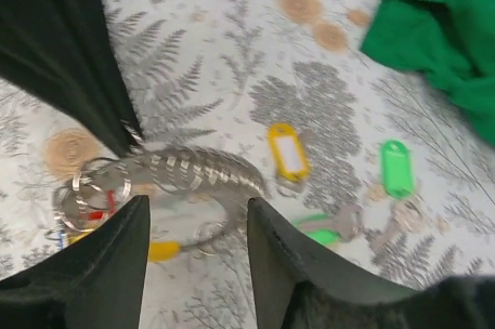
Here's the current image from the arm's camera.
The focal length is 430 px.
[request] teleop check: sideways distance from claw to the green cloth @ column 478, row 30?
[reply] 220 millimetres to the right.
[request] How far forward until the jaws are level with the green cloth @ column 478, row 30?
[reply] About 207 millimetres.
